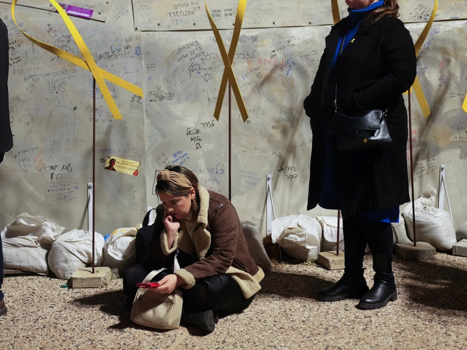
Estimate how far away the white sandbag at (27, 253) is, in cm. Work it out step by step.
Edges: (2, 251), (48, 251)
Physical span ≈ 29.8 cm
Apparent span = 48 - 2 = 46 px
Focal length ≈ 570 px
Distance from the camera = focal length * physical span / apparent span = 570 * 29.8 / 46 = 369.3 cm
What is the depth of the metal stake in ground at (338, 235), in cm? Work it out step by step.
Edges: (338, 209), (337, 255)
Physical span ≈ 30.6 cm
Apparent span = sqrt((338 - 337)^2 + (255 - 209)^2) = 46 px
Distance from the camera = focal length * physical span / apparent span = 570 * 30.6 / 46 = 379.2 cm
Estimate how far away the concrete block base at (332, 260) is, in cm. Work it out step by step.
Edges: (316, 260), (344, 260)
Physical span ≈ 18.8 cm
Apparent span = 344 - 316 = 28 px
Distance from the camera = focal length * physical span / apparent span = 570 * 18.8 / 28 = 382.7 cm
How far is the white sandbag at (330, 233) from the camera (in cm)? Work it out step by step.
Edges: (330, 216), (330, 250)
Physical span ≈ 24.4 cm
Apparent span = 250 - 216 = 34 px
Distance from the camera = focal length * physical span / apparent span = 570 * 24.4 / 34 = 409.1 cm
